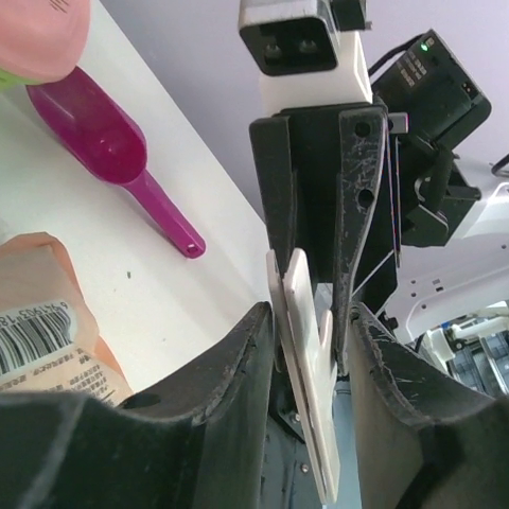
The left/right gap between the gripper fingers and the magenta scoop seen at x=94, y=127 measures 19cm to the left.
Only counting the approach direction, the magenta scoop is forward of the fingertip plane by 26cm.
